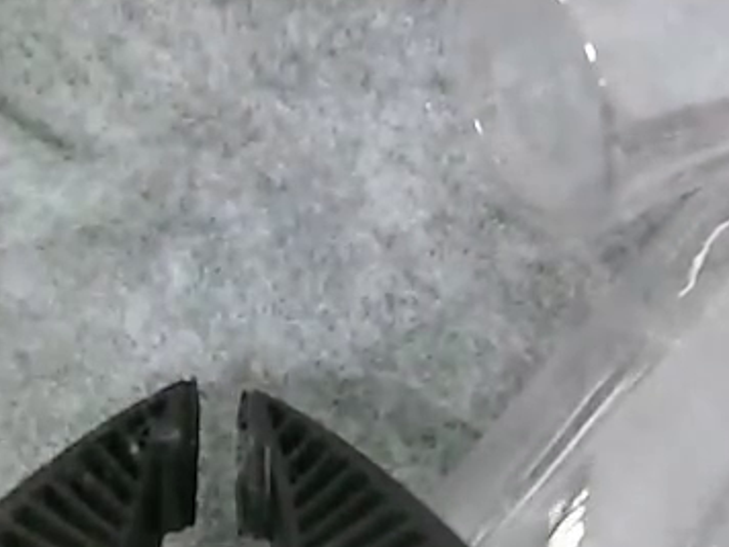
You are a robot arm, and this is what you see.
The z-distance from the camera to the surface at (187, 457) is 0.115 meters.
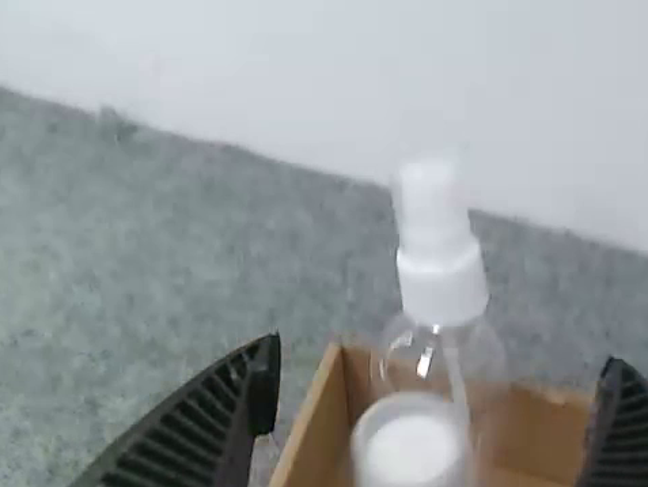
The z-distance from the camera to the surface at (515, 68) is 0.391 meters.
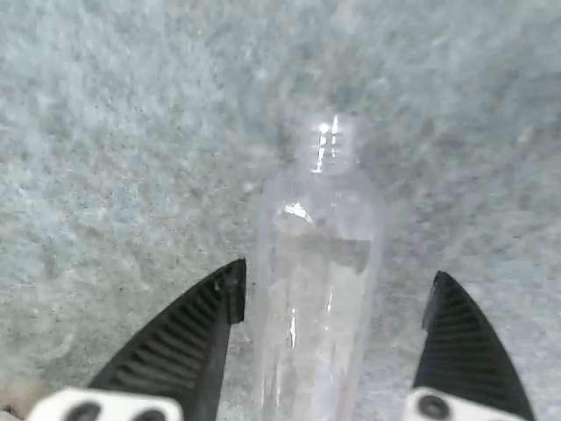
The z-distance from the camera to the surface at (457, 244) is 0.156 meters.
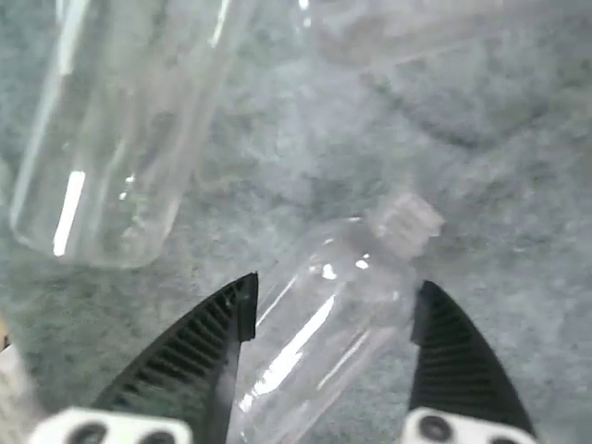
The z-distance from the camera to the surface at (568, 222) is 0.136 meters.
